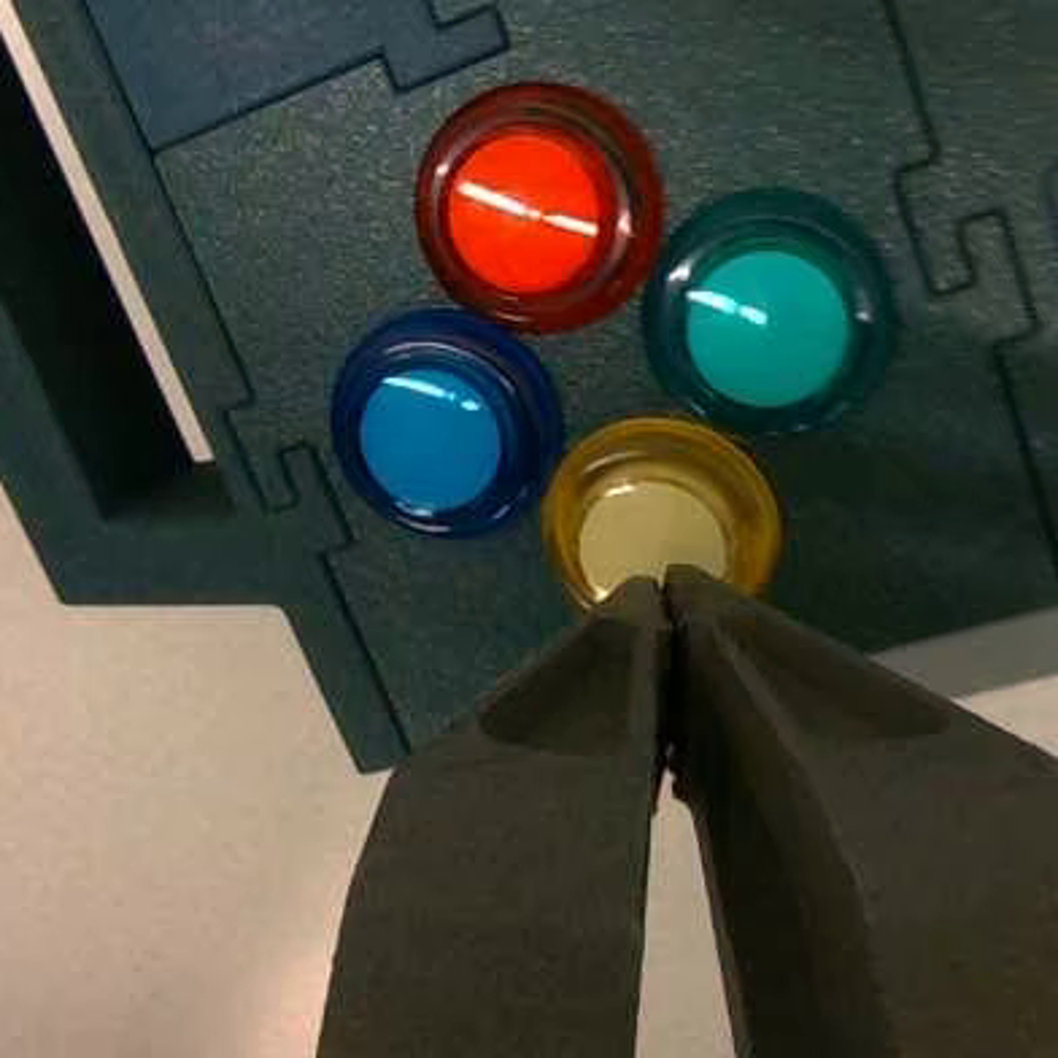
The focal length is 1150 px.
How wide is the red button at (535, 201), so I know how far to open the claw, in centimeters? approx. 3.1 cm
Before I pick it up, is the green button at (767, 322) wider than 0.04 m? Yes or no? no
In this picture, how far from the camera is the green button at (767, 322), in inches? approx. 5.6 in
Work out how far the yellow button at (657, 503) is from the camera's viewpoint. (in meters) approx. 0.151 m
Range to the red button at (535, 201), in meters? approx. 0.144 m
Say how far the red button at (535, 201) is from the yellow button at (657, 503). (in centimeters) approx. 4.2 cm
